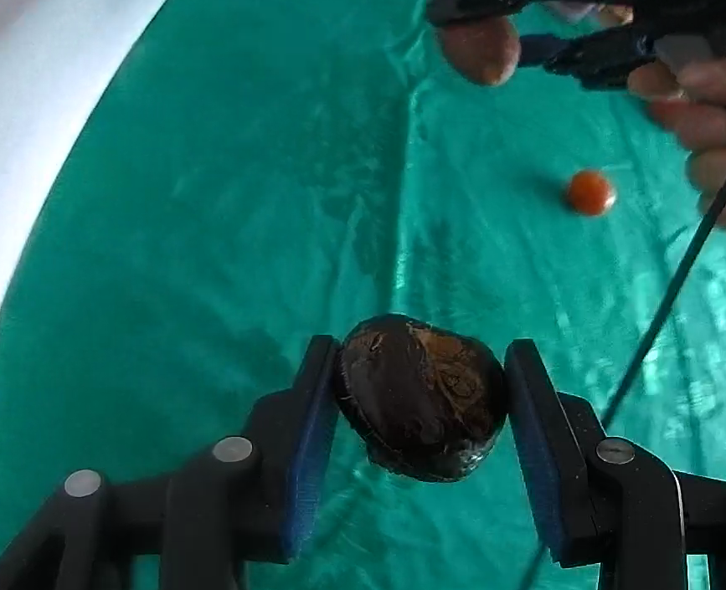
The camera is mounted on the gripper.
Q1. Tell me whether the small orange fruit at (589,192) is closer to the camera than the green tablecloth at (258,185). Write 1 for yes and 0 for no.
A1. 0

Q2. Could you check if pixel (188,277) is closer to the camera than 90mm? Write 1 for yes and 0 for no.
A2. 0

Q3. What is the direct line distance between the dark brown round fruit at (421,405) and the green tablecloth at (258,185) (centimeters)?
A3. 16.3cm

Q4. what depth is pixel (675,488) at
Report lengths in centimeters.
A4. 6.4cm

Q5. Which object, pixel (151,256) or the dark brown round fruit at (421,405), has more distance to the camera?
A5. pixel (151,256)

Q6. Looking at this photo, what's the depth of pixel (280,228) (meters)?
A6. 0.227m

